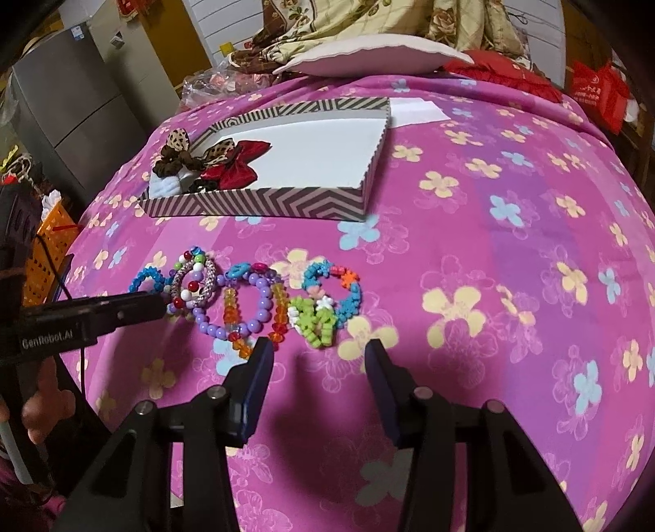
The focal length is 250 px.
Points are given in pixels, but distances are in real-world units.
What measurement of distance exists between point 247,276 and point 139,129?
165.2 cm

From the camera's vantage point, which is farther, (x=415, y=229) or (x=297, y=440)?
(x=415, y=229)

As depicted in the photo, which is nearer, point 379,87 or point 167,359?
point 167,359

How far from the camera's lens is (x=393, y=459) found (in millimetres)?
109

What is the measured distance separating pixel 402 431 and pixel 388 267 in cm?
12.8

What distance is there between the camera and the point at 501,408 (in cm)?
6.0

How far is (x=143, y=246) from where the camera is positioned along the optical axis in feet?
0.93

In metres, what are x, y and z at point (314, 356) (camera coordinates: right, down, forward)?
(-0.001, 0.049, 0.155)

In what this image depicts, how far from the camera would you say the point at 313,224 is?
0.716 ft

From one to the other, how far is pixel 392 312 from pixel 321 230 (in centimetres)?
9.4

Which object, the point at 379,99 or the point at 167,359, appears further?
the point at 379,99

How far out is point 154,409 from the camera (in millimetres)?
64

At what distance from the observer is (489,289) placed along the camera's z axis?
14.6 centimetres

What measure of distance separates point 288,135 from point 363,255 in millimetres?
260

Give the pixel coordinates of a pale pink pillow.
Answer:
(369, 55)

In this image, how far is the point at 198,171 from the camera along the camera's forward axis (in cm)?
34.7

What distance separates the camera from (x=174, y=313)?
0.667ft

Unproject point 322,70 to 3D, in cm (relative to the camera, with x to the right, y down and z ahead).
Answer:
(1.5, -47.2, 41.8)
